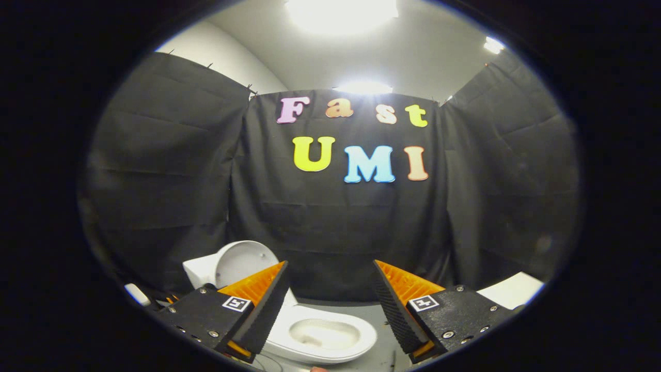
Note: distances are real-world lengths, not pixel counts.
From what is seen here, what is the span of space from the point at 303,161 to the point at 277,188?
30.0 centimetres

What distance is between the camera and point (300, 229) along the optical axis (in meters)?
1.157

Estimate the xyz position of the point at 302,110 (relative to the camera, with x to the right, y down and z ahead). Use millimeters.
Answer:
(-301, -862, 1351)

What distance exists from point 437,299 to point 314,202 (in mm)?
1140

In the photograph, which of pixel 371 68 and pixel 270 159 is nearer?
pixel 270 159

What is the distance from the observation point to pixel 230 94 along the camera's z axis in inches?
43.63

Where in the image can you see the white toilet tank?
(199, 269)

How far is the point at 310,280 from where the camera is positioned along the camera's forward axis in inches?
43.09

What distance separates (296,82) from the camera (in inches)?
104.49

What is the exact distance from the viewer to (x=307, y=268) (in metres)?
1.109

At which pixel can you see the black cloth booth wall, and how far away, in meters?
(335, 232), 1.141 meters

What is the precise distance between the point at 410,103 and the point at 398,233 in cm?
138.1

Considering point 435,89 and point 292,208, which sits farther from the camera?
point 435,89

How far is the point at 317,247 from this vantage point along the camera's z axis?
1129mm

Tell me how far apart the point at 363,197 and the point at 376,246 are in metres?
0.410

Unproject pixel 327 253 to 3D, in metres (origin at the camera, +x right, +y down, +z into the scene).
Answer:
(-0.062, 0.486, 1.118)

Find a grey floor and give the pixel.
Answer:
(382,341)

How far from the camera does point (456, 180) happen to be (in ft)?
3.165

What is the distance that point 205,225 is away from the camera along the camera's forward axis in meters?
0.917
